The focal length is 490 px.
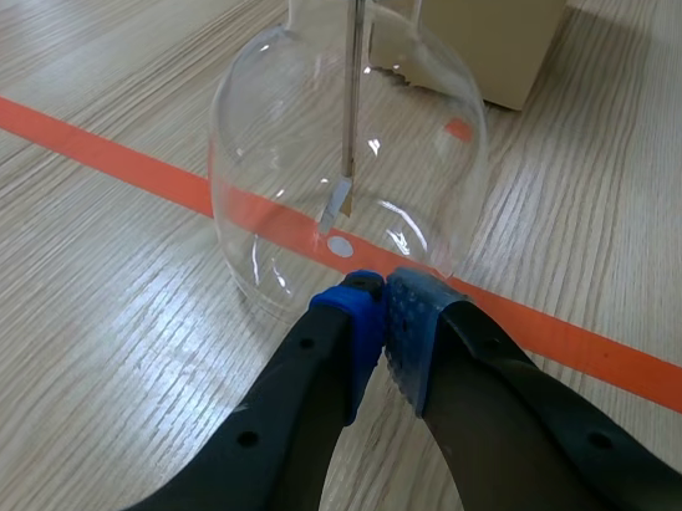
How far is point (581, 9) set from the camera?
38.7 centimetres

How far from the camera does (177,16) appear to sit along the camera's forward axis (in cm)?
34.1

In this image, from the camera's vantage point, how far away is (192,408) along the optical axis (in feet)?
0.54

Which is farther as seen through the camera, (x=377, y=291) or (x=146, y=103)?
(x=146, y=103)

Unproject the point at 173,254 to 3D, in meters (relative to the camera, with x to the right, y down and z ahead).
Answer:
(-0.070, 0.000, 0.206)

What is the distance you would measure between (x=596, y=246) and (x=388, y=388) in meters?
0.12

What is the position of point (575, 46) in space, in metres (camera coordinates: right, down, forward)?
(0.166, -0.148, 0.346)

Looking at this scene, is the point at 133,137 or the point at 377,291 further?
the point at 133,137

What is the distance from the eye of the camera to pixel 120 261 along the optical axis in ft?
0.66

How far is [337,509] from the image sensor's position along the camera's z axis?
145mm

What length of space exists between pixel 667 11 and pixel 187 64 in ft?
1.24

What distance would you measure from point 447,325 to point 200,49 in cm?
28.4

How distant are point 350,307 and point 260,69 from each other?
7.2cm

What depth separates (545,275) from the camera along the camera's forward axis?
209 mm

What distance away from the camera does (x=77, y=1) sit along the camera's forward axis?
0.35 m

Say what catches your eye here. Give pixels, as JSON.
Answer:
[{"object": "flask", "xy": [350, 175]}]

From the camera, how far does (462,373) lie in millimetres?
91

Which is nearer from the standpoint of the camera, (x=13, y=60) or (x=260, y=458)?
(x=260, y=458)
